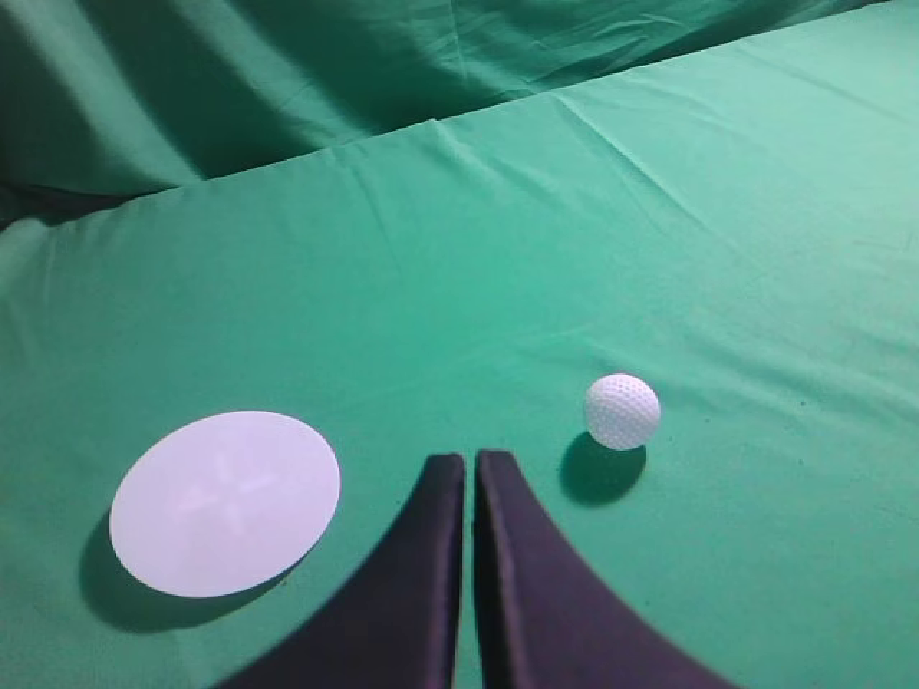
- the white dimpled ball at (x=621, y=405) width: 4 cm
- distance from the white dimpled ball at (x=621, y=405) to the round white plate at (x=227, y=501): 22 cm
